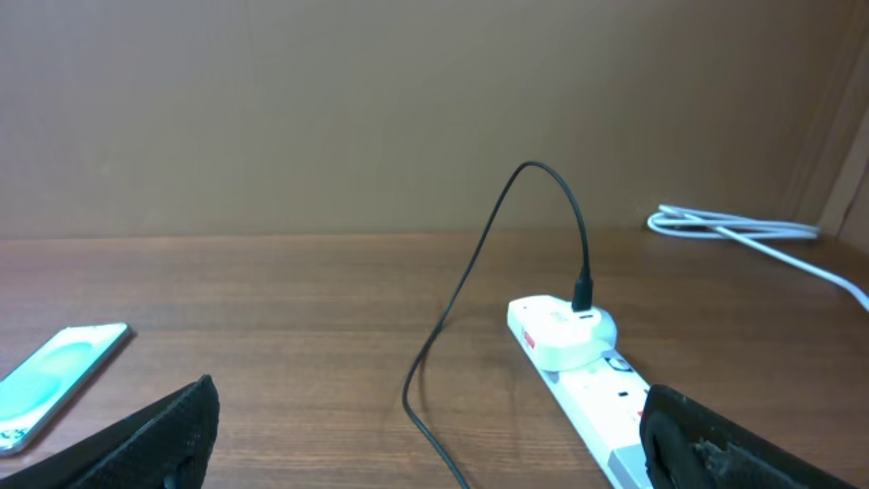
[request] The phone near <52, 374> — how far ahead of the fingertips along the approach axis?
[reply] About 21.5 centimeters
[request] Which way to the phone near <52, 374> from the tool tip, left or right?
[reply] Left
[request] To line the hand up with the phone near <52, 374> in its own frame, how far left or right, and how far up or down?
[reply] Left: 32.1 centimeters and down: 18.3 centimeters
